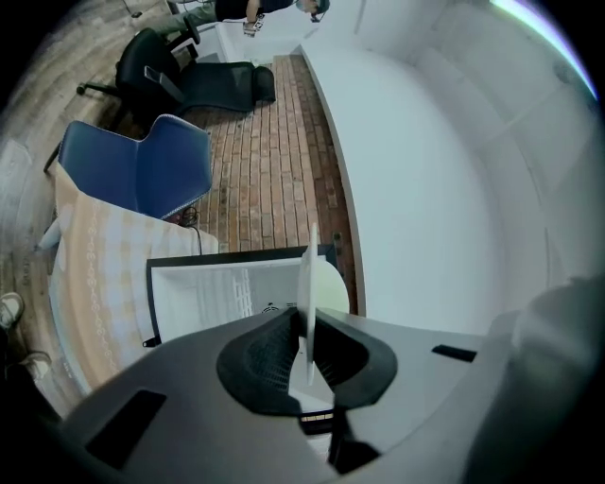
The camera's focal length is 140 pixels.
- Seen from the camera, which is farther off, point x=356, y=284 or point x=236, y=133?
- Point x=236, y=133
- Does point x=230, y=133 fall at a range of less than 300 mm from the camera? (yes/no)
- No
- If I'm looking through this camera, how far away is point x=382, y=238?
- 568 mm
